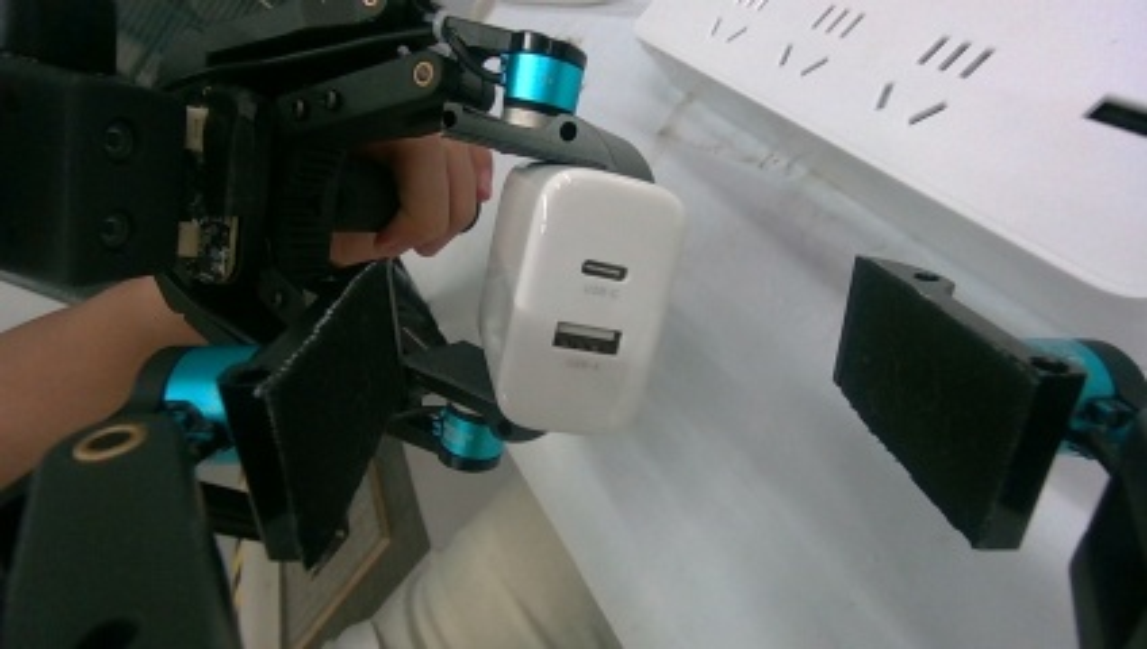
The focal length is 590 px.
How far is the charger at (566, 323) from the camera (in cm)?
10.5
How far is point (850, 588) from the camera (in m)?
0.131
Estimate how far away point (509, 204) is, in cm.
11.5
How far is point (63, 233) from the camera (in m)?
0.121
